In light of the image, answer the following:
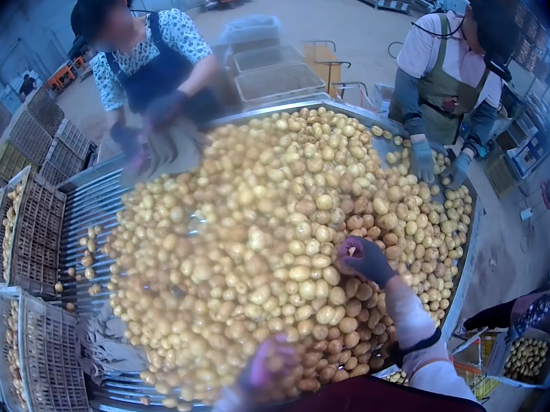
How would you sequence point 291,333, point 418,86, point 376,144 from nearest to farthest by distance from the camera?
point 291,333 → point 418,86 → point 376,144

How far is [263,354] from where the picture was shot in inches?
15.54

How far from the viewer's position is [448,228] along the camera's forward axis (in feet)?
1.883

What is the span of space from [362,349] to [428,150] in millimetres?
662

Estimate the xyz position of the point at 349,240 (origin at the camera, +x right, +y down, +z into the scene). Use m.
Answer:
(0.163, 0.074, 0.467)

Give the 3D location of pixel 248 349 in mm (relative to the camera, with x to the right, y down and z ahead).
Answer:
(-56, 314, 416)

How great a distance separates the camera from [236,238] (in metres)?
0.584

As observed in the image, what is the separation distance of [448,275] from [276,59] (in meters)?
1.654

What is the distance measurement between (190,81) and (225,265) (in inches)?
21.56

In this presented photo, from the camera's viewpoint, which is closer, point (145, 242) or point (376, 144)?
point (145, 242)

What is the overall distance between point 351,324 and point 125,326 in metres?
0.661

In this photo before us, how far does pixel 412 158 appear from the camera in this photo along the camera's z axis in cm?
67.2

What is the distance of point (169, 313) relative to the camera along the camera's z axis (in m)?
0.507

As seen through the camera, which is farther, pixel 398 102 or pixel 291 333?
pixel 398 102

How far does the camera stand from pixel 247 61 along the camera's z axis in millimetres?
1432

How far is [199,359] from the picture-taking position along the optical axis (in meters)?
0.444

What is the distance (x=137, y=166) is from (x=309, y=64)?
122.7 centimetres

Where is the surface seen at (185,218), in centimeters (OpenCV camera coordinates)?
(-27.3, 3.8, 64.6)

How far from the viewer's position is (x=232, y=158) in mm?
718

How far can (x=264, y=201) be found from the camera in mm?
626

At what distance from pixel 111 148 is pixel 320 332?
2.093 metres

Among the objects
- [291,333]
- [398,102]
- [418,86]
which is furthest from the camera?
[398,102]
